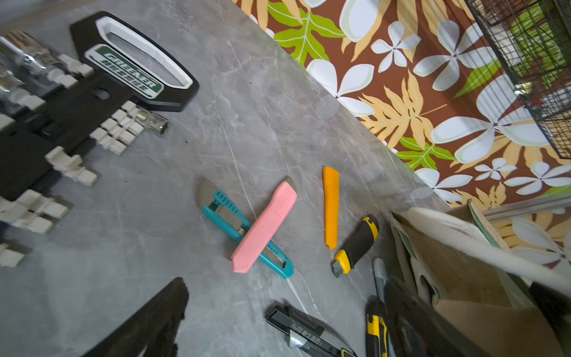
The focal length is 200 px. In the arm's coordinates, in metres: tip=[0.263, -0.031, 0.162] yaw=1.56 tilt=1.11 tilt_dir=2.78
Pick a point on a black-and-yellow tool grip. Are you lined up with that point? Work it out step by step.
Black-and-yellow tool grip: at (359, 242)
Going straight down, the gripper lands at: (198, 295)
Error right in the image ≈ 0.255 m
Error up in the image ≈ 0.080 m
Image right, in the arm's axes = (cos(yaw), sin(yaw)) = (cos(1.56), sin(1.56)) = (0.011, 1.000)
Image up, in the arm's axes = (-sin(yaw), cos(yaw)) = (-1.000, 0.011)
Move = error right × image right + error up × image up = 0.255 × (0.011, 1.000) + 0.080 × (-1.000, 0.011) = (-0.077, 0.256) m
New position = tip + move = (0.263, -0.031) + (-0.077, 0.256) = (0.186, 0.225) m
Distance to move = √((-0.077)² + 0.256²) = 0.267 m
Lined up (within 0.02 m)? 0.267 ≥ 0.02, so no
